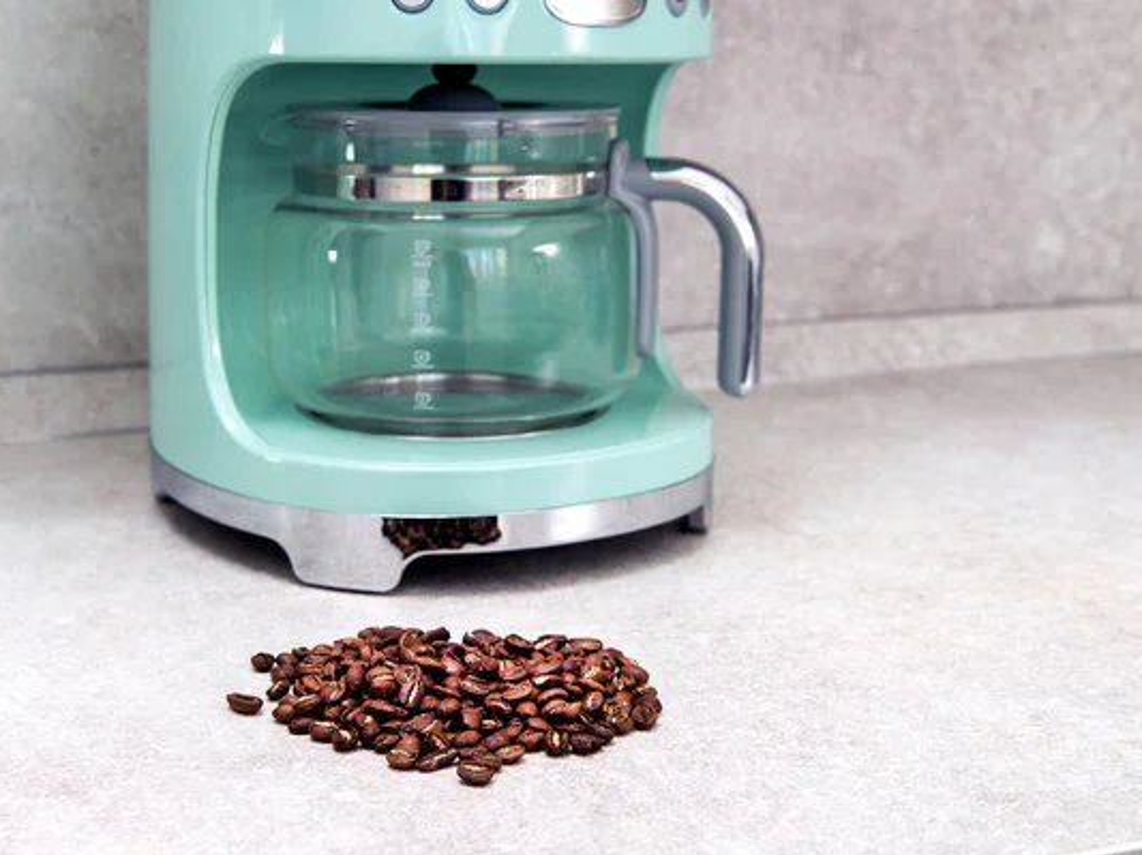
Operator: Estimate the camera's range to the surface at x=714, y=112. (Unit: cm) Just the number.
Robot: 139
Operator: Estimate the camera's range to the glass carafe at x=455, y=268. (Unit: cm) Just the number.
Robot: 108
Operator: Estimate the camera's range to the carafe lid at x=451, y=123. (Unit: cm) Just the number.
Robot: 105
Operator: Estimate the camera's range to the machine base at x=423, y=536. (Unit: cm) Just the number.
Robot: 104
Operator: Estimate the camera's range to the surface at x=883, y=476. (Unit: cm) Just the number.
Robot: 123
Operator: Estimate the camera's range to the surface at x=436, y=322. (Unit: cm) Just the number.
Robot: 108
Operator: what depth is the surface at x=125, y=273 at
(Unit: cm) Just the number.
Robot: 128
